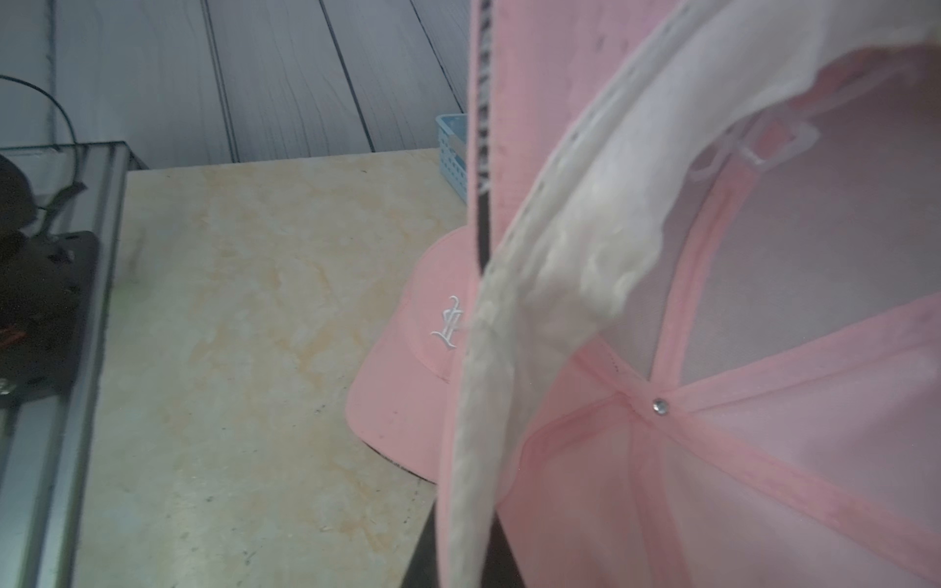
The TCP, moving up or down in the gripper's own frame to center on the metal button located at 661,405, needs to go 3.8 cm down.
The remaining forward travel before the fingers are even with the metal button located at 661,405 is 8.3 cm.
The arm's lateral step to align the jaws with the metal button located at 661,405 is 11.0 cm right.
